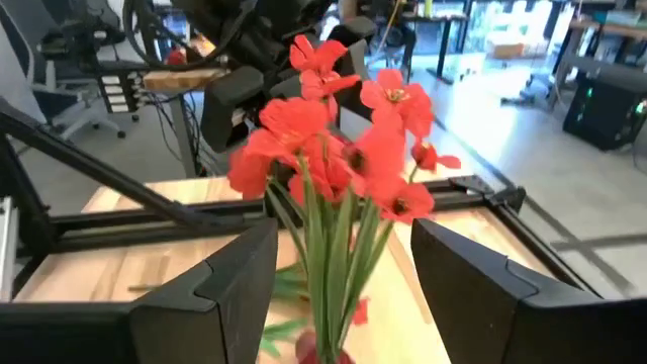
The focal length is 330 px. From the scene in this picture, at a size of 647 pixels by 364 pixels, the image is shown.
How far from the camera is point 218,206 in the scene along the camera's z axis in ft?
1.778

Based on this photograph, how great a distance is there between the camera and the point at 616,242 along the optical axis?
166.5 centimetres

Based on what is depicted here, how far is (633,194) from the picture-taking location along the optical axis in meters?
2.018

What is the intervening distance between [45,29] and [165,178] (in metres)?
1.578

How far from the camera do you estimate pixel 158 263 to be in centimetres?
46.7

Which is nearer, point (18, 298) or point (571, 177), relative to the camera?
point (18, 298)

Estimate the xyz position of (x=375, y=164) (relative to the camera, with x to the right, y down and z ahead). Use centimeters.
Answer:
(2.4, -0.6, 14.5)

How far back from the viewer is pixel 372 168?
145 millimetres

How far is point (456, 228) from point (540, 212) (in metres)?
1.713

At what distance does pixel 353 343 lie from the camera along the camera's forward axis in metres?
0.367

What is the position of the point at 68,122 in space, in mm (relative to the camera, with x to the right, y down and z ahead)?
(-2168, -470, 2761)

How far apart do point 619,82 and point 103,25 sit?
329.7 cm

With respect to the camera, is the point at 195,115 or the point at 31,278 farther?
the point at 195,115

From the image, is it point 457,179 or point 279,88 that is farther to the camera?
point 457,179

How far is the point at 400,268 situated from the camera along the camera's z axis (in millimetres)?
459

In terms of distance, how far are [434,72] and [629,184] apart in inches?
103.06

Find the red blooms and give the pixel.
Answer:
(339,152)

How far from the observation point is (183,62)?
57.71 inches
